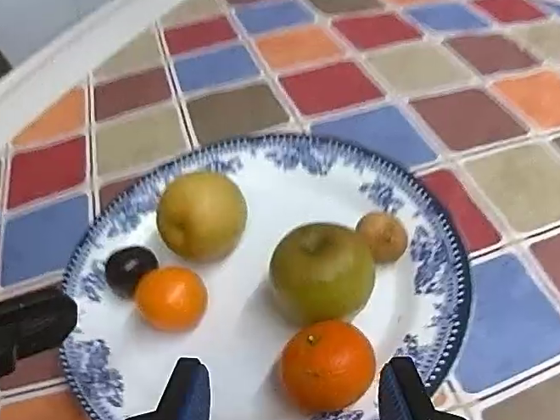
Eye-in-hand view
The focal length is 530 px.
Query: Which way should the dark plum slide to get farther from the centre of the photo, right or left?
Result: Left.
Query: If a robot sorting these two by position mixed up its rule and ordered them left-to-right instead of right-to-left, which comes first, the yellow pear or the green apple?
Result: The yellow pear.
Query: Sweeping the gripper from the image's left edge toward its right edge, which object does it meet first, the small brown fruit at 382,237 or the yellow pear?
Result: The yellow pear.
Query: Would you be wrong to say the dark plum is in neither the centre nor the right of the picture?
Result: No.
